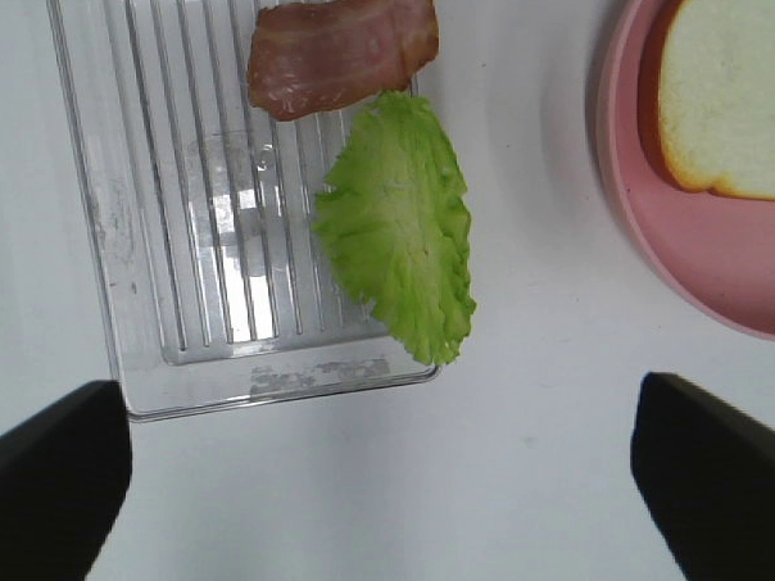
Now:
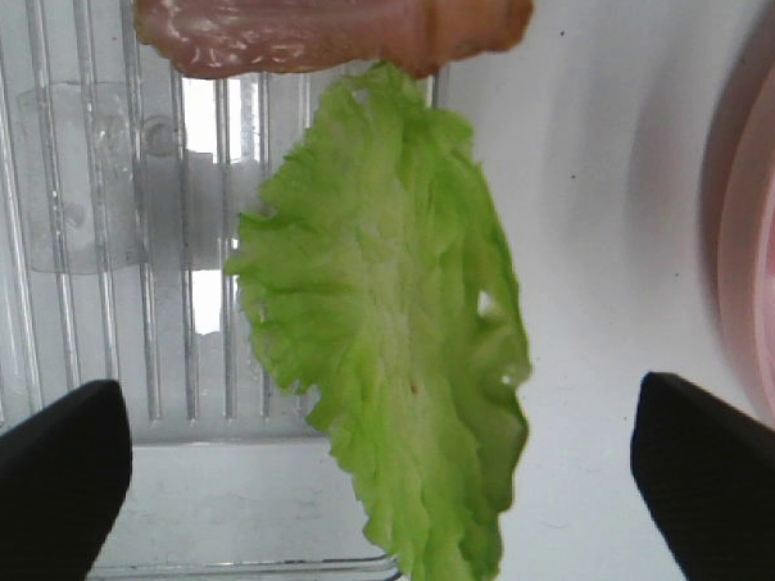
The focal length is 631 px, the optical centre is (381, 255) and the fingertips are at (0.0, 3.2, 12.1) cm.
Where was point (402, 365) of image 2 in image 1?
[419, 246]
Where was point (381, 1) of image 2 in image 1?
[378, 61]
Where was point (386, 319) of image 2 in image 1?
[407, 231]
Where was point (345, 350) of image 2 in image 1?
[387, 264]
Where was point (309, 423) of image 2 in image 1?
[372, 317]
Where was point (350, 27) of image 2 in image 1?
[363, 78]
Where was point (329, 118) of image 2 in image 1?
[359, 129]
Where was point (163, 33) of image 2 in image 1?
[265, 98]
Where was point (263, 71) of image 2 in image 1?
[319, 110]
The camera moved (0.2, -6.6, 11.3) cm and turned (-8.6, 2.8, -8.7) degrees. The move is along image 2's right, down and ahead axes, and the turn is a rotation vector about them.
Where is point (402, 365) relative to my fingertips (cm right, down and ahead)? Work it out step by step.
In image 1: (419, 246)
Lens distortion: small
With the camera's turn undone = (419, 246) rotated by (8.6, -2.8, 8.7) degrees = (397, 154)
Shift in y = 154 - 365 = -211 px
Pixels from centre = 154 - 255 = -101 px
Depth = (focal length * move down - pixels from centre * move ahead) / shift = (631 * (-6.6) - (-101) * 11.3) / (-211) = (-4164.6 - (-1141.3)) / (-211) = -3023.3 / (-211) = 14.3 cm
Right of the camera = (x - centre x) * depth / focal length = (402 - 381) * 14.3 / 631 = 0.5 cm
Down from the camera = (y - centre y) * depth / focal length = (365 - 255) * 14.3 / 631 = 2.5 cm
Offset = (right, down, depth) - fingertips = (0.5, 2.5, 14.3) - (0.0, 3.2, 12.1) = (0.5, -0.7, 2.2) cm
Would closing now pinch that exact spot? no
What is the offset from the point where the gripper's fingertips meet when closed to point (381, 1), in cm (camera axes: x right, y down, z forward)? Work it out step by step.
In image 1: (378, 61)
Lens distortion: small
With the camera's turn undone = (378, 61) rotated by (8.6, -2.8, 8.7) degrees = (385, -49)
Shift in y = -49 - 1 = -50 px
Pixels from centre = -49 - 255 = -304 px
Depth = (focal length * move down - pixels from centre * move ahead) / shift = (631 * (-6.6) - (-304) * 11.3) / (-50) = (-4164.6 - (-3435.2)) / (-50) = -729.4 / (-50) = 14.6 cm
Right of the camera = (x - centre x) * depth / focal length = (381 - 381) * 14.6 / 631 = 0.0 cm
Down from the camera = (y - centre y) * depth / focal length = (1 - 255) * 14.6 / 631 = -5.9 cm
Offset = (right, down, depth) - fingertips = (0.0, -5.9, 14.6) - (0.0, 3.2, 12.1) = (0.0, -9.1, 2.5) cm
Would closing now pinch that exact spot? no
